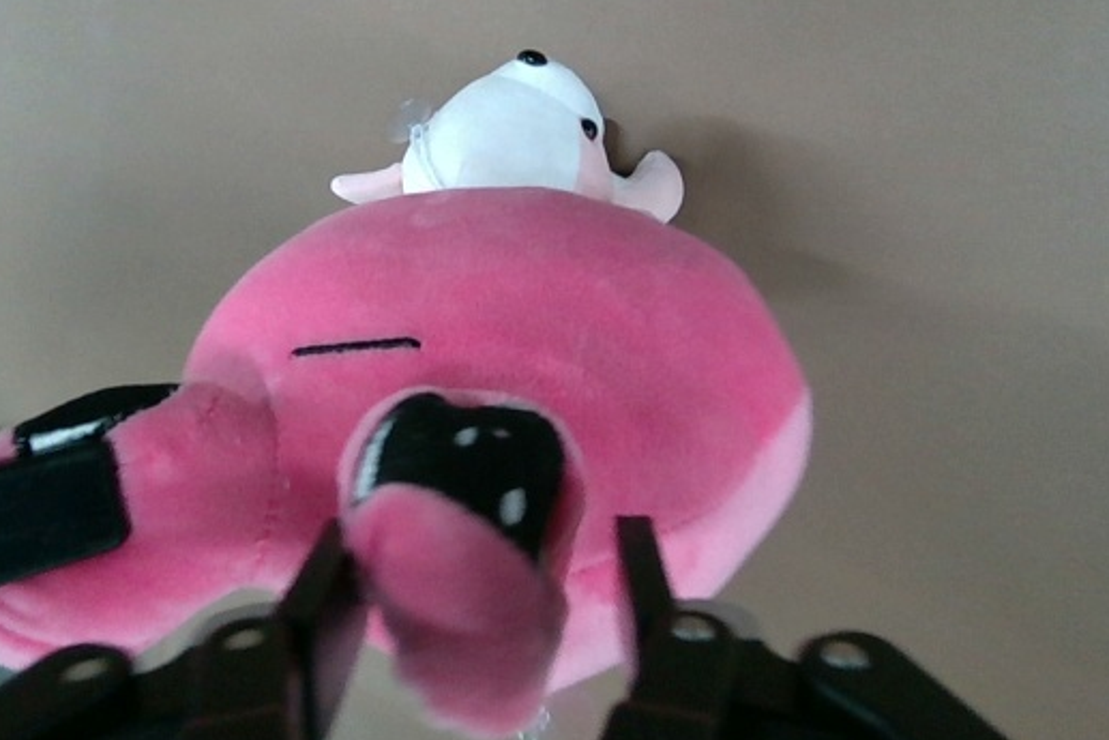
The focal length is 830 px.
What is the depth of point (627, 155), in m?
0.522
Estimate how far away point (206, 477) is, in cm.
17.6
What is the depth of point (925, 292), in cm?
45.3
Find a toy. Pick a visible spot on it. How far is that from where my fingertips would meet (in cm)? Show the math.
Where the fingertips would meet: at (488, 556), depth ~ 16.4 cm
Toy: at (479, 374), depth ~ 19.5 cm
Ahead = object depth - fingertip depth = 19.5 - 16.4 = 3.1 cm
Right of the fingertips ~ -0.4 cm
Down from the fingertips ~ -3.2 cm
Distance = sqrt(ahead**2 + right**2 + down**2) = sqrt(3.1**2 + (-0.4)**2 + (-3.2)**2) = 4.5 cm
